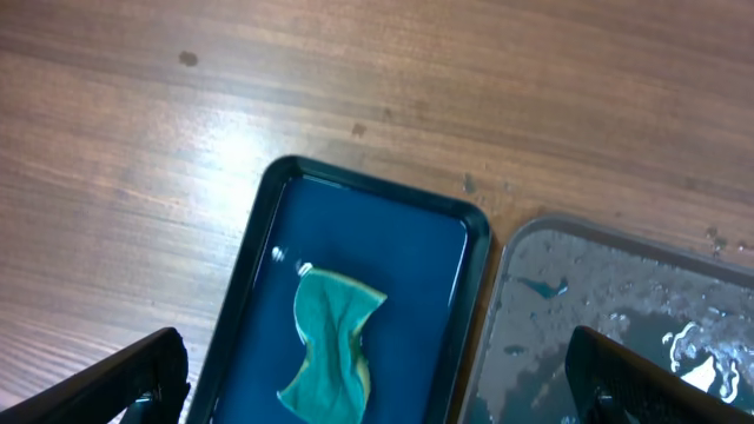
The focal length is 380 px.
**How deep is the crumpled teal sponge cloth at (332,346) relative to the fingertips, in the gripper's pointing direction? I need it in m. Answer in a sentence.**
The crumpled teal sponge cloth at (332,346) is 0.150 m ahead.

**Find the depth of the narrow glossy blue tray at (436,296). I need it in m. Tell me briefly.**
About 0.330 m.

**Which way should I jog the tool to line it up with the crumpled teal sponge cloth at (332,346), left or right? Tell me briefly.**
The crumpled teal sponge cloth at (332,346)? left.

**Right or left: which way to slide the gripper toward the narrow glossy blue tray at (436,296)? Tell me briefly.**
Right, as far as I can tell.

